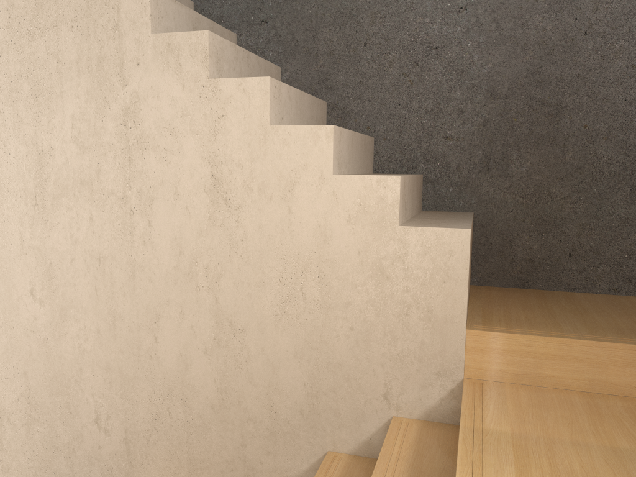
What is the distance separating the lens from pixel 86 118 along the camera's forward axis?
2.30 metres

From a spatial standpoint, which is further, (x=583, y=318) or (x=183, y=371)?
(x=183, y=371)

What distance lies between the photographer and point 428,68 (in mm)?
2657

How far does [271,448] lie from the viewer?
2237 millimetres

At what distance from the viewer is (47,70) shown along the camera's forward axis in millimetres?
2327

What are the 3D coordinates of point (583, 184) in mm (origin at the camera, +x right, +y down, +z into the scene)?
(1217, -249, 2525)

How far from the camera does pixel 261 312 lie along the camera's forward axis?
218 centimetres

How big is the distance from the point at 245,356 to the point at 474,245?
4.07 ft

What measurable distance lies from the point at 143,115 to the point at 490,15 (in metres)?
1.63

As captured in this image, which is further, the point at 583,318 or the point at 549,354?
the point at 583,318

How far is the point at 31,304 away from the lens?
2498 mm

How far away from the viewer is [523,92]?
2.55 meters

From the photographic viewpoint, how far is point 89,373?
2.45 m

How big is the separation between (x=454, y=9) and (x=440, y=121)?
0.52 m

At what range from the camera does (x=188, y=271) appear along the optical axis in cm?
225

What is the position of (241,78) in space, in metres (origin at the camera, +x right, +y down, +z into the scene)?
(-0.29, -0.61, 2.09)

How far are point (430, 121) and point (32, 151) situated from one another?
182 cm

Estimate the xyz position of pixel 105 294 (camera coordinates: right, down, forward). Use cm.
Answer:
(-92, 24, 238)

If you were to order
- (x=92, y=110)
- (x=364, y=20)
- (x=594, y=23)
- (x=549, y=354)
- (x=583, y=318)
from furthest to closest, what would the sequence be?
(x=364, y=20) > (x=594, y=23) > (x=92, y=110) > (x=583, y=318) > (x=549, y=354)

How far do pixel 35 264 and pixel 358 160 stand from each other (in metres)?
1.51

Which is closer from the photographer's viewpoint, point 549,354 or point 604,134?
point 549,354

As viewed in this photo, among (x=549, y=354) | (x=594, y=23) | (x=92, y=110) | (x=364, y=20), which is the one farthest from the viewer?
(x=364, y=20)

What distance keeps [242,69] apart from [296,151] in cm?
60
